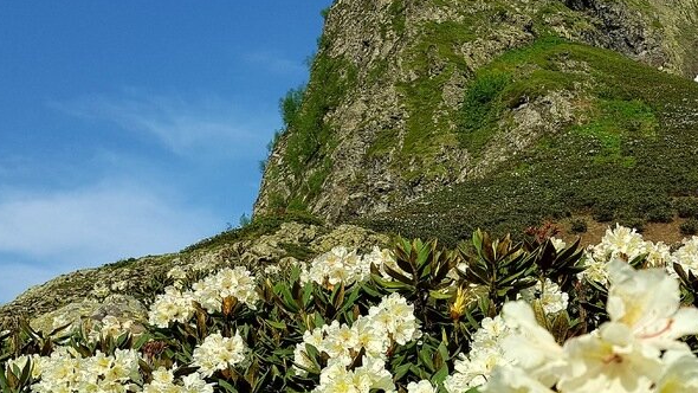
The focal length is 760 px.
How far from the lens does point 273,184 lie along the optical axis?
1665 inches

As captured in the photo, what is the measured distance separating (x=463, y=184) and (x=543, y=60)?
419 inches

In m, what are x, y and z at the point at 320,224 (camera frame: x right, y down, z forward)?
(-0.42, 0.44, 12.12)

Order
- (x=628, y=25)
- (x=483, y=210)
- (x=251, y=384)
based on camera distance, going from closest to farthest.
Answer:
(x=251, y=384) < (x=483, y=210) < (x=628, y=25)

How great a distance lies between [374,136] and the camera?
35.7 meters

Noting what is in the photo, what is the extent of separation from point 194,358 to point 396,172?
96.3ft

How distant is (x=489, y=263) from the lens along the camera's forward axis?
414 centimetres

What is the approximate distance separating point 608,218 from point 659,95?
15676 millimetres

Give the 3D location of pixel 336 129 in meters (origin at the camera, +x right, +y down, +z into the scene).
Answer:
(-0.52, -3.40, 39.29)

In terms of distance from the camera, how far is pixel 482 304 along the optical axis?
4.05 m

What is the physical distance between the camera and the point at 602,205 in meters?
20.0

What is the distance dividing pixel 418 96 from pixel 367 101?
314 centimetres

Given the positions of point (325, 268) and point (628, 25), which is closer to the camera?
point (325, 268)

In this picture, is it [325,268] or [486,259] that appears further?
[325,268]

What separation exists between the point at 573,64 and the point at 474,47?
4938 millimetres

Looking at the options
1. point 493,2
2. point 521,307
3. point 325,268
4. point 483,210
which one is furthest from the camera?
point 493,2

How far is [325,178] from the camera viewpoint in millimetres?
36671

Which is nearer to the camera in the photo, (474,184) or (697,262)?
(697,262)

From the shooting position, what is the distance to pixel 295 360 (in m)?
3.83

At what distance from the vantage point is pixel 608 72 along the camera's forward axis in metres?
34.8

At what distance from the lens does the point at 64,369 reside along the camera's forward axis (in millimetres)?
4366

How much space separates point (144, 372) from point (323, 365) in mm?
1262

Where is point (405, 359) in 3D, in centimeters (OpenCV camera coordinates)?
(29, 82, 376)
